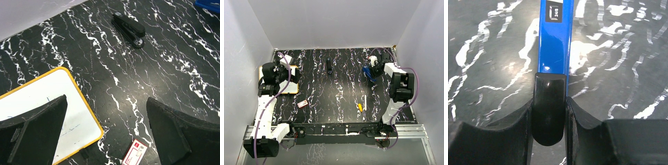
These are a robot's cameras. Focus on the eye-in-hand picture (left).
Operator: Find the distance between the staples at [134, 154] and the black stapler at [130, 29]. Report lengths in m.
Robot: ~0.370 meters
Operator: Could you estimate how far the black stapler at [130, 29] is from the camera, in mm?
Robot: ~434 millimeters
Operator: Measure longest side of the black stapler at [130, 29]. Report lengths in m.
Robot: ~0.145 meters
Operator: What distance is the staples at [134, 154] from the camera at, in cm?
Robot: ~34.5 centimeters
